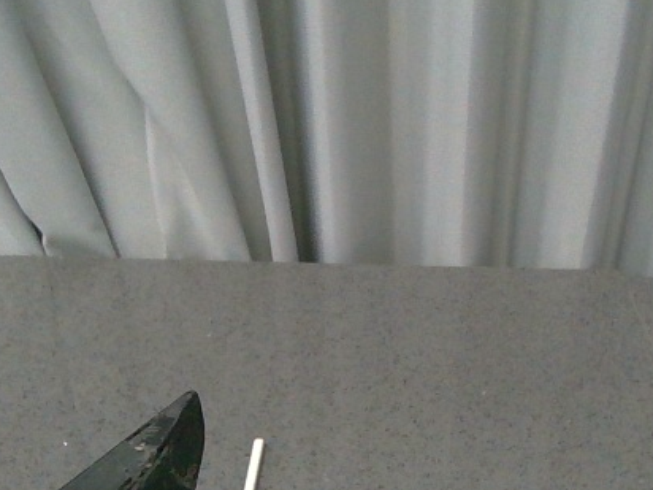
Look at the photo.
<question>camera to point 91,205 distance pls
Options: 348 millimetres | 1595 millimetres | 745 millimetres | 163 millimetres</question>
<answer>745 millimetres</answer>
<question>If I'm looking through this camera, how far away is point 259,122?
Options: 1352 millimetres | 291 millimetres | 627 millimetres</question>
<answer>627 millimetres</answer>
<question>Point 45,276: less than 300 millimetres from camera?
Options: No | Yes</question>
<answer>No</answer>
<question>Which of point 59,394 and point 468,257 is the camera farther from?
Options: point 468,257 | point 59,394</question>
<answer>point 468,257</answer>
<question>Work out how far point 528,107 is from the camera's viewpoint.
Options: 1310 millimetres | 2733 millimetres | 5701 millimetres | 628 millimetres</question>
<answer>628 millimetres</answer>
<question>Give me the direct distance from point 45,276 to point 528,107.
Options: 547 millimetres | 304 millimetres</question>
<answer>547 millimetres</answer>
